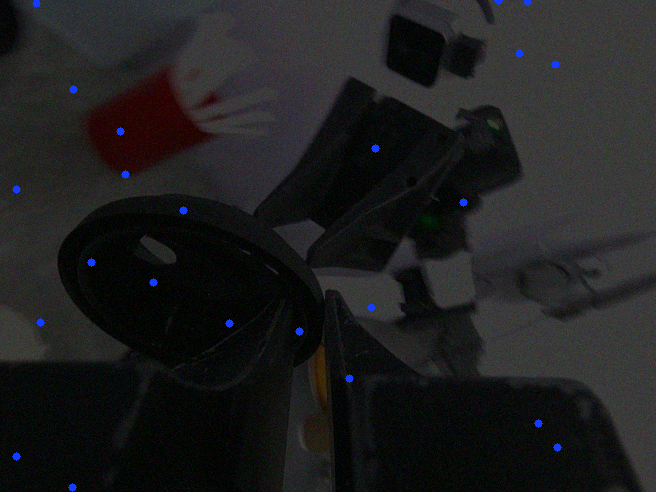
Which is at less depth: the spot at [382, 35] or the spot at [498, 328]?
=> The spot at [382, 35] is nearer.
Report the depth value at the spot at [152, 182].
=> Depth: 62.3 cm.
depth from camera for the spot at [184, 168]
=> That's 71.1 cm.
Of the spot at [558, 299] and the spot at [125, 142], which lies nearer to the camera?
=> The spot at [125, 142] is closer to the camera.
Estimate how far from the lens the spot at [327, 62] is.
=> It's about 66.7 cm away.
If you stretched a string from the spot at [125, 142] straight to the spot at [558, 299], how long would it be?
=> Straight line: 74.4 cm.
